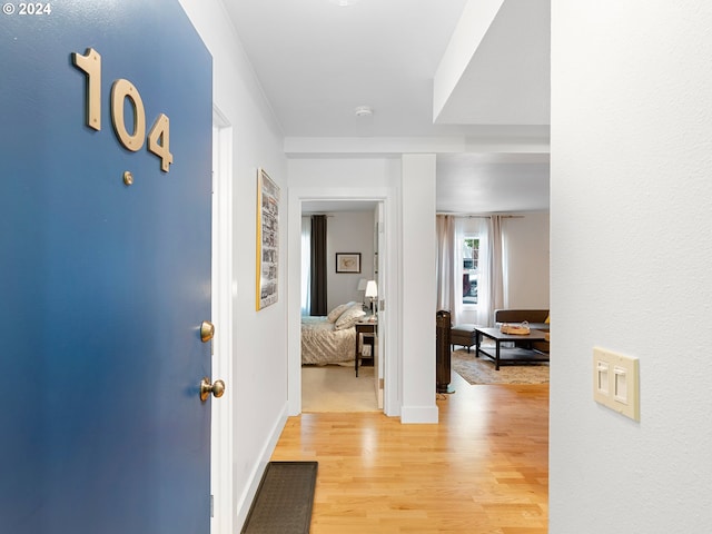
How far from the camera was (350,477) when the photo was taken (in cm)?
256

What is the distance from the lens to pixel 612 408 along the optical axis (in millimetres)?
744

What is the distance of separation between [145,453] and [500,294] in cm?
758

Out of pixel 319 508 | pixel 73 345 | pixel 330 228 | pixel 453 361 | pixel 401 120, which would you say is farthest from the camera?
pixel 330 228

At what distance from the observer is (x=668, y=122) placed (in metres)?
0.61

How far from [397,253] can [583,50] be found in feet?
9.18

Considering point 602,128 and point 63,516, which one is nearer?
point 63,516

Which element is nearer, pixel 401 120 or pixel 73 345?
pixel 73 345

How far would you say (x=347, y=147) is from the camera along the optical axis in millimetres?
3494

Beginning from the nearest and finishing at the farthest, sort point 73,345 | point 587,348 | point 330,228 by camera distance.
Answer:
point 73,345
point 587,348
point 330,228

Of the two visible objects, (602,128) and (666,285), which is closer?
(666,285)

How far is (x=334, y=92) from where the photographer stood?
2602 millimetres

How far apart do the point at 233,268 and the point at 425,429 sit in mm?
2236

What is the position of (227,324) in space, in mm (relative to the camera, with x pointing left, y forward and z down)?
(605, 1899, 270)

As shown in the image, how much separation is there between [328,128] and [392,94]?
802 mm

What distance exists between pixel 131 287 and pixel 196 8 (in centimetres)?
116

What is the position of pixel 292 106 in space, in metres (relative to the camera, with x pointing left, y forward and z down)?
(0.45, 2.82, -1.13)

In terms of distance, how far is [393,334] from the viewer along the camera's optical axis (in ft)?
11.9

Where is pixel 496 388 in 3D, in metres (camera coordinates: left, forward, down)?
(-1.58, 4.54, 1.37)

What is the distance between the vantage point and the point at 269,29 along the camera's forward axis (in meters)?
1.90

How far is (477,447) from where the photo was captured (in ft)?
9.87

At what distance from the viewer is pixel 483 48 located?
5.31ft

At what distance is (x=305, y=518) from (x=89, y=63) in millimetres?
2221
